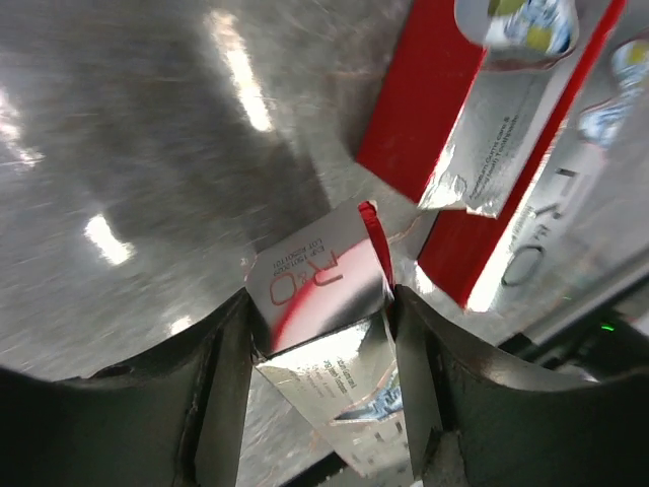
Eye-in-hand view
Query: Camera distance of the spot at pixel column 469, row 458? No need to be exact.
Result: Around 7 cm.
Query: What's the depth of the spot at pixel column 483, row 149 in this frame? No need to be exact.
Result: Around 14 cm.
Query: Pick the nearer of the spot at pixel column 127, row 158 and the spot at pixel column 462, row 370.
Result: The spot at pixel column 462, row 370.
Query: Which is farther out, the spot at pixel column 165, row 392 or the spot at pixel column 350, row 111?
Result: The spot at pixel column 350, row 111.
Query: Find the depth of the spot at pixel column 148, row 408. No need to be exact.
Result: Around 6 cm.
